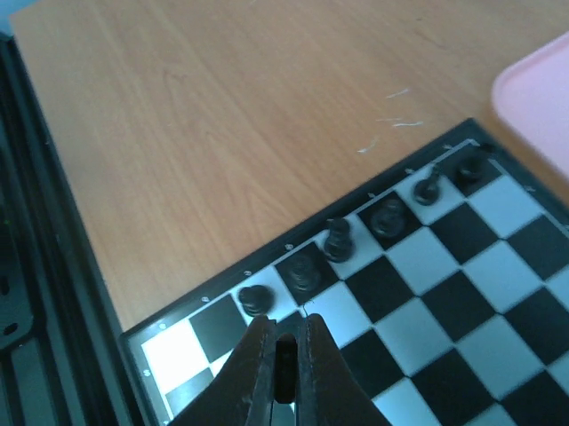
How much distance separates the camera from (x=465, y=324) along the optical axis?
0.637 feet

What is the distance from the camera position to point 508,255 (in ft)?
0.670

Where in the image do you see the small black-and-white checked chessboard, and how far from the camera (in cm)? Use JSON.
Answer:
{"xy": [462, 329], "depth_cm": 19.3}

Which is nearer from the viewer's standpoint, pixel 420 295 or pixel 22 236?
pixel 420 295

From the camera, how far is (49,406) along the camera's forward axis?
0.749 feet

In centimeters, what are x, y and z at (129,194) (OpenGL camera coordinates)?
(-12.4, 1.4, -27.7)

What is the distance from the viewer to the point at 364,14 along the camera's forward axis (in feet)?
1.024

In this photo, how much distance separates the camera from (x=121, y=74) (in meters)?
0.327

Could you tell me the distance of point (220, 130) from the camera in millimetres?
288

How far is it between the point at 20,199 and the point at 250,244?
0.688 feet

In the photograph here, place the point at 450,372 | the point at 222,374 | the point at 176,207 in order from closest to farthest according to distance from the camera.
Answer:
1. the point at 222,374
2. the point at 450,372
3. the point at 176,207

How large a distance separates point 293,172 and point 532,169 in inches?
6.50

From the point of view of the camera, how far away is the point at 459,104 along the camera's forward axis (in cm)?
26.5

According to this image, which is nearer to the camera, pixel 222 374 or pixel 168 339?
pixel 222 374

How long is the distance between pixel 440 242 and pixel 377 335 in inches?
2.69

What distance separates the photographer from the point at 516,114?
0.824 feet

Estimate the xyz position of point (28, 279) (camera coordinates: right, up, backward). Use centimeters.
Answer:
(-19.4, -5.0, -26.0)

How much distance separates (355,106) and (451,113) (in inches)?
2.85
